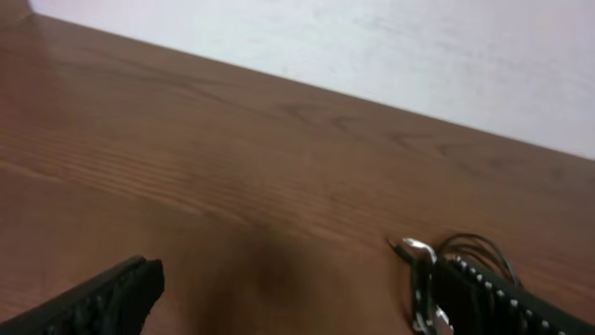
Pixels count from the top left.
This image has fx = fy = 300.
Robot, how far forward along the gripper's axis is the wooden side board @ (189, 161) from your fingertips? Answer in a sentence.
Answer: The approach-axis offset between the TCP and the wooden side board @ (189, 161) is 11.7in.
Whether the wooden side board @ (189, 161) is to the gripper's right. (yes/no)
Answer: no
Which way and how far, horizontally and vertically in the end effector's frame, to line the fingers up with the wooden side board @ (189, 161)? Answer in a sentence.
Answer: To center the wooden side board @ (189, 161) on the tool axis, the gripper moves 5.8in left and 3.9in down.
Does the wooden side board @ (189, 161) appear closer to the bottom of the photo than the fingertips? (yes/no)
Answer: No.
